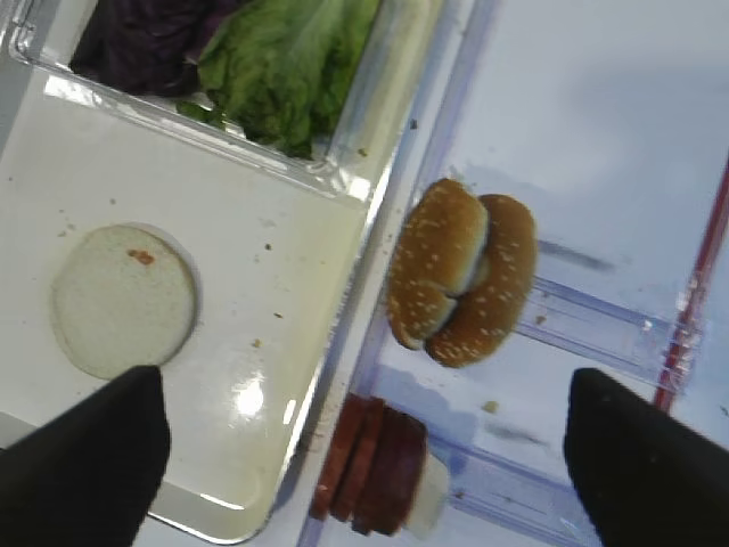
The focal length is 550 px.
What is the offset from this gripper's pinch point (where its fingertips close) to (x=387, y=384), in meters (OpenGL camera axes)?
(0.012, -0.045, -0.220)

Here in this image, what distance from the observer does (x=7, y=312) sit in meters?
0.358

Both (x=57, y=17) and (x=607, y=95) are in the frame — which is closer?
(x=607, y=95)

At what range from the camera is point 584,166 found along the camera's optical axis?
0.338 metres

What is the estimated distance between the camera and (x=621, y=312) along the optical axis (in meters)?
0.331

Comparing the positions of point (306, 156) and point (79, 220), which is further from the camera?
point (79, 220)

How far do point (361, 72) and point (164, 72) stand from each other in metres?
0.117

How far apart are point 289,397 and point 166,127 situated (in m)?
0.188

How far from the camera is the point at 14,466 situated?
0.259 feet

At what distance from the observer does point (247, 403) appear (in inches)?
13.52

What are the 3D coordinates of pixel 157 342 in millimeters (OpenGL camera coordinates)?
(-126, -52, -336)

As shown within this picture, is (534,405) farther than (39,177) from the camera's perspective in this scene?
No

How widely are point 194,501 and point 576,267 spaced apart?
27.1 centimetres

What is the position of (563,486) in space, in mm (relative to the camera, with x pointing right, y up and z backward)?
(114, -134, -328)

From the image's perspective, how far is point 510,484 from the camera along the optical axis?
330 mm

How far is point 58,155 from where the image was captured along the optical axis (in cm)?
36.1

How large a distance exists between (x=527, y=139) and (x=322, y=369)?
187mm

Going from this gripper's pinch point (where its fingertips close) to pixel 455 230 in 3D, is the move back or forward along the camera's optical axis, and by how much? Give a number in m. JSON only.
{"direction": "forward", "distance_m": 0.131}

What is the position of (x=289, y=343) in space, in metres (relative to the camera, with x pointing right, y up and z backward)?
(-0.048, -0.054, -0.343)

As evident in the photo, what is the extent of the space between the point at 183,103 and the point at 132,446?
0.948ft

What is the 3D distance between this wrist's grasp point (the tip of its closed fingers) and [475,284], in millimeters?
147

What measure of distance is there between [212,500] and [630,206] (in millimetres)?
309

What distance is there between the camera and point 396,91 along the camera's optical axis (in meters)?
0.347

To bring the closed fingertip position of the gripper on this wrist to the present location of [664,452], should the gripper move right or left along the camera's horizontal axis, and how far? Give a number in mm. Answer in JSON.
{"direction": "right", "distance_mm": 45}

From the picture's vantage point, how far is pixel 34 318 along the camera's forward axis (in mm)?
356
